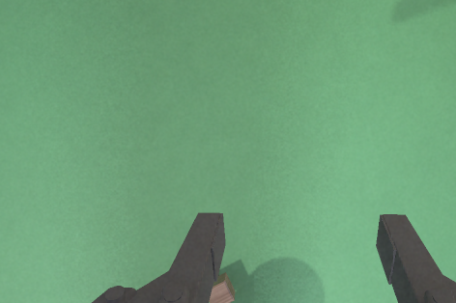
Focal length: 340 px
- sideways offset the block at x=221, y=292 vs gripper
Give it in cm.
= 6.0 left
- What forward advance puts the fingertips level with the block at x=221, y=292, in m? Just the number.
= 0.114
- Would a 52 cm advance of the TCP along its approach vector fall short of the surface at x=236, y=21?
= no
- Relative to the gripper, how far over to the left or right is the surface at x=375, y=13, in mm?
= 79 right
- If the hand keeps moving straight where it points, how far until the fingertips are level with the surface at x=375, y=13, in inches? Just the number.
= 9.8
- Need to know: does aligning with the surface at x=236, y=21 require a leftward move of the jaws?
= yes
